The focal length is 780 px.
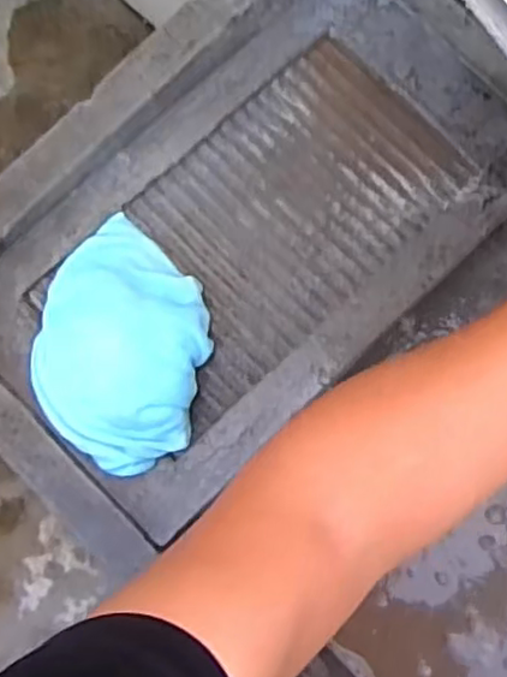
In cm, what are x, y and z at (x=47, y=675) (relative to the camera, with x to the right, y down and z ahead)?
(-7.4, 12.3, 29.0)

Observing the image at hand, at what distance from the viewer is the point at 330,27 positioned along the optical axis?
26.42 inches

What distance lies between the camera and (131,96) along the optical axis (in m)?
0.638

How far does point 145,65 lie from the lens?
2.079 feet

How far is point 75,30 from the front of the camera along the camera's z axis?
62.01 inches

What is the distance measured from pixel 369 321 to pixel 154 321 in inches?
6.61

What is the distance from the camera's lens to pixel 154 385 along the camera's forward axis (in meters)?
0.576

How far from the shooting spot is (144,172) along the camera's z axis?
25.99 inches

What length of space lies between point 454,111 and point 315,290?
196 millimetres

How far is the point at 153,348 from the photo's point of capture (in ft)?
1.919

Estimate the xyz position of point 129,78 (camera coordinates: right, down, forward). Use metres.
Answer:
(-0.096, -0.205, 0.635)

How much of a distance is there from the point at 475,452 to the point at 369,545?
0.068 metres

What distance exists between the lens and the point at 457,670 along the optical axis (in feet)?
2.261

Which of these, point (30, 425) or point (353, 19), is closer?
point (30, 425)

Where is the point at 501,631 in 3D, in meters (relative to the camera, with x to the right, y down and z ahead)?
(0.229, 0.271, 0.689)

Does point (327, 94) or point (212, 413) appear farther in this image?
point (327, 94)

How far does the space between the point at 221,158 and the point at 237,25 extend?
105 millimetres

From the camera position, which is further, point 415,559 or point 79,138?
point 415,559

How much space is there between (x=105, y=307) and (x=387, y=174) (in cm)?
25.5

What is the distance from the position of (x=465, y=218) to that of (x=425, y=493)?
332 millimetres

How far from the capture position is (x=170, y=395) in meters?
0.577
